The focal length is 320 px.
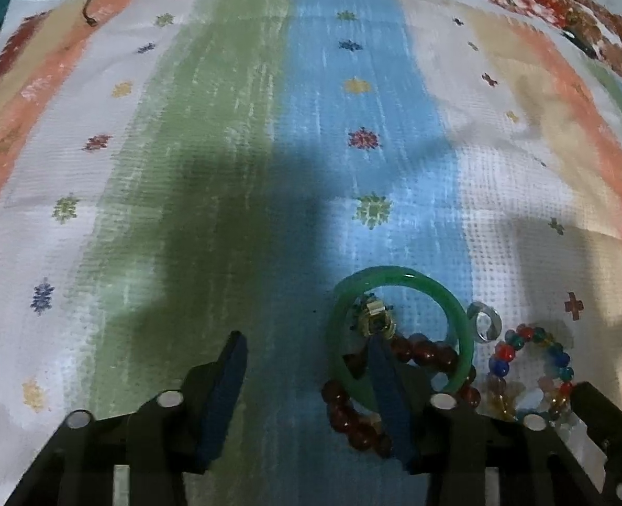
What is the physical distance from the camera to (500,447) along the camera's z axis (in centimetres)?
6.2

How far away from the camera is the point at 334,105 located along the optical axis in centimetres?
20.8

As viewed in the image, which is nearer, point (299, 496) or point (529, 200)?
point (299, 496)

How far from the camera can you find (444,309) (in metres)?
0.157

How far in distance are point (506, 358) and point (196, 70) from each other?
0.292 metres

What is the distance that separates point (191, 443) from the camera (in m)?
0.065

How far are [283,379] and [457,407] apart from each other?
0.086m

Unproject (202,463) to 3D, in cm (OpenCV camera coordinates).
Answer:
(-2.7, 5.2, 6.4)

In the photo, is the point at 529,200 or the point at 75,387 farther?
the point at 529,200

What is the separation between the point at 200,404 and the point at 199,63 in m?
0.250

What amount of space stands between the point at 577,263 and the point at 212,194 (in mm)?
248

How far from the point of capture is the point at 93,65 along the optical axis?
219mm

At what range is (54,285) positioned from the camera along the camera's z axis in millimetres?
141

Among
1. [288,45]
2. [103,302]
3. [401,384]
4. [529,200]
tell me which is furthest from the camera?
[288,45]

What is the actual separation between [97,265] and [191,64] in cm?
17.7

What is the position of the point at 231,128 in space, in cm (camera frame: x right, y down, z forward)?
(-5.1, -8.1, 19.4)

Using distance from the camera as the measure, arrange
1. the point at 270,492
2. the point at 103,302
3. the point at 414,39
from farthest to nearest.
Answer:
the point at 414,39 > the point at 103,302 > the point at 270,492

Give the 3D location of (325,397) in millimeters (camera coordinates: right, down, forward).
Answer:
(7, 67, 138)

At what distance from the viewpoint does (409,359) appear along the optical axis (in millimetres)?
146

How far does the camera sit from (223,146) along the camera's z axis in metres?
0.187

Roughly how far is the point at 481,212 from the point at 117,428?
208 millimetres

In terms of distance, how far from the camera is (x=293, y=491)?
0.118m
